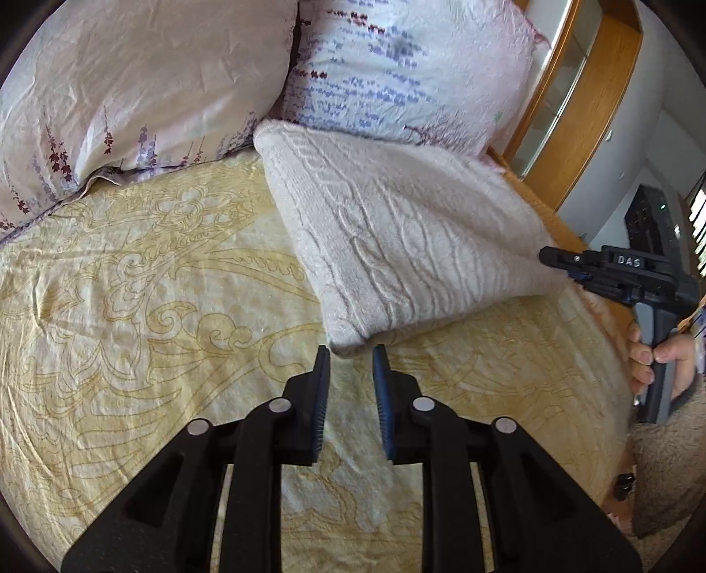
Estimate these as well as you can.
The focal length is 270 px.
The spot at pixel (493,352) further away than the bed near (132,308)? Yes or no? yes
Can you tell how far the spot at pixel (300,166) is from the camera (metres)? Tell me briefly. The spot at pixel (300,166) is at a depth of 0.161 m.
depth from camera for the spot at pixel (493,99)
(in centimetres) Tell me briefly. The spot at pixel (493,99) sits 28.6 cm from the camera.
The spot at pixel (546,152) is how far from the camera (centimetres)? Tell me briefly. The range from the camera to the spot at pixel (546,152) is 113.6 cm.
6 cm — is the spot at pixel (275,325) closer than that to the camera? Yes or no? no
